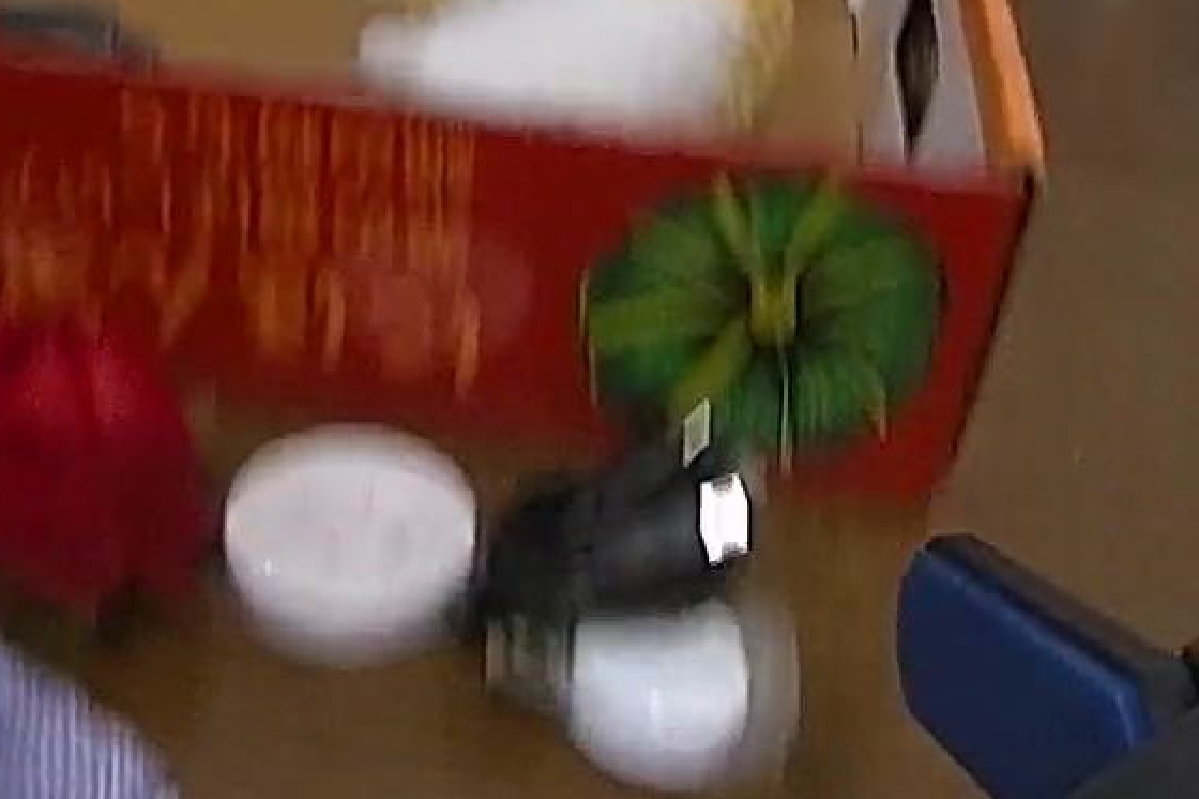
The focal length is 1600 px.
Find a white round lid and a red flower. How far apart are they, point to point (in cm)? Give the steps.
White round lid: pixel (347, 536), depth: about 25.1 cm
Red flower: pixel (43, 468), depth: about 22.7 cm
Gap across the image: about 4.6 cm
Depth gap = 25.1 - 22.7 = 2.4 cm
Distance = sqrt(gap across the image^2 + depth gap^2) = sqrt(4.6^2 + 2.4^2) = 5.2 cm
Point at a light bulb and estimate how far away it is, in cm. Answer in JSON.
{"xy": [654, 628], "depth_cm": 22.8}
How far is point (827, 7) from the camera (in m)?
0.46
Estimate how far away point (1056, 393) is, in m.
0.30
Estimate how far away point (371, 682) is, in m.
0.23
